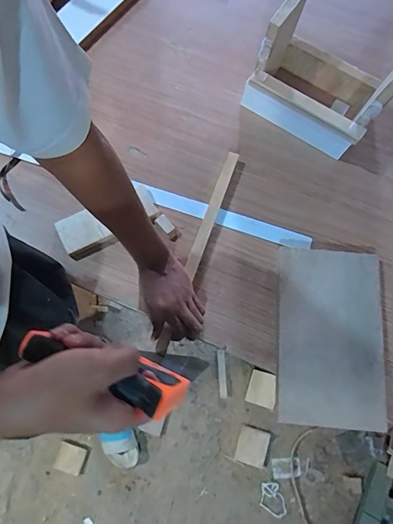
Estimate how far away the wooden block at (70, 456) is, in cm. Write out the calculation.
Edges: (75, 444), (64, 473)
Real size ≈ 9.8 cm
Size in the image = √((75 − 64)² + (473 − 444)²) = 31 px
Focal length ≈ 390 px
Distance from the camera = focal length × real size ÷ size in the image = 390 × 9.8 ÷ 31 = 123.3 cm
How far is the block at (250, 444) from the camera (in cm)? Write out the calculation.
Edges: (257, 428), (247, 465)
Real size ≈ 12.0 cm
Size in the image = √((257 − 247)² + (465 − 428)²) = 38 px
Distance from the camera = focal length × real size ÷ size in the image = 390 × 12.0 ÷ 38 = 123.2 cm
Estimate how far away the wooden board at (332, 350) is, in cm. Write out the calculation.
Edges: (333, 251), (333, 428)
Real size ≈ 26.8 cm
Size in the image = 428 − 251 = 177 px
Distance from the camera = focal length × real size ÷ size in the image = 390 × 26.8 ÷ 177 = 59.1 cm
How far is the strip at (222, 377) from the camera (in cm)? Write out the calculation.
Edges: (220, 349), (223, 399)
Real size ≈ 16.9 cm
Size in the image = √((223 − 220)² + (399 − 349)²) = 50 px
Distance from the camera = focal length × real size ÷ size in the image = 390 × 16.9 ÷ 50 = 131.8 cm
